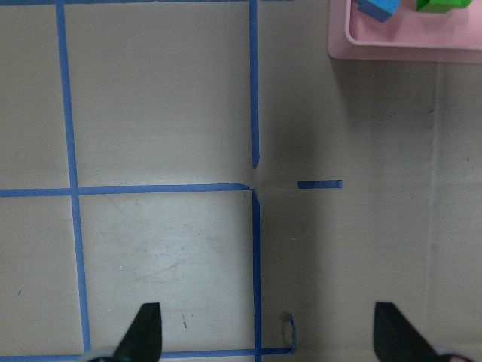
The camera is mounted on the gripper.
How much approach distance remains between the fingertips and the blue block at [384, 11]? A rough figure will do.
~0.28 m.
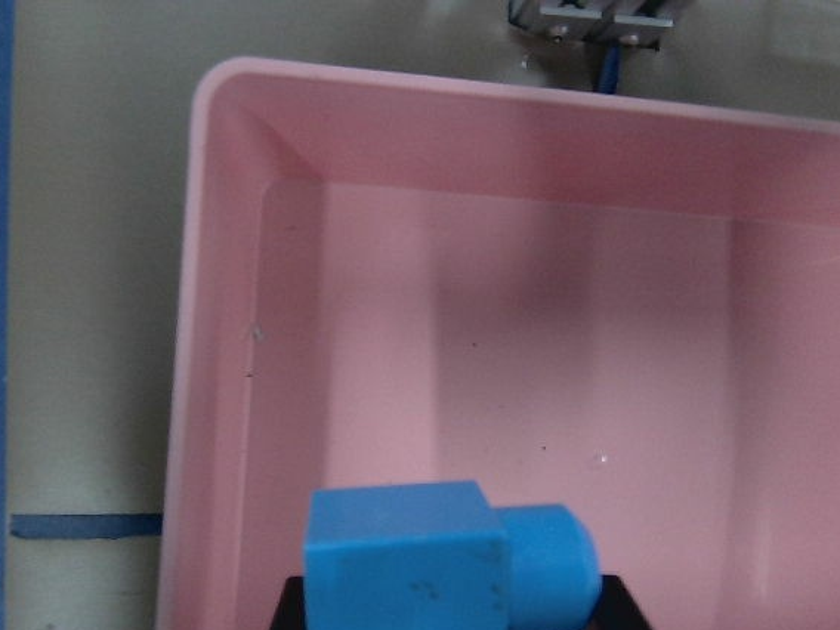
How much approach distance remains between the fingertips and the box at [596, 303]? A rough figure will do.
~0.15 m.
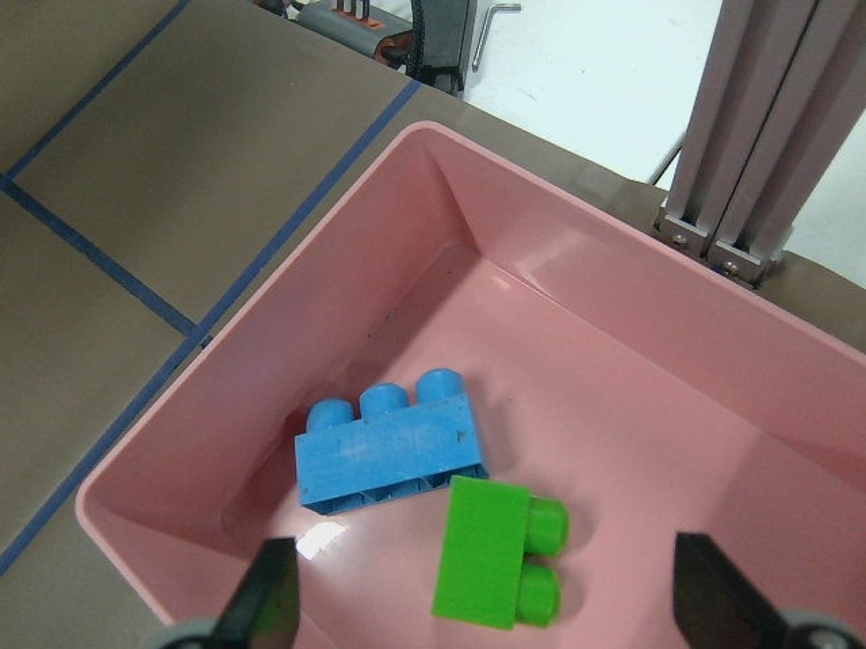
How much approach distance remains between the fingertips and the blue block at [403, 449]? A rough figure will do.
~0.16 m.
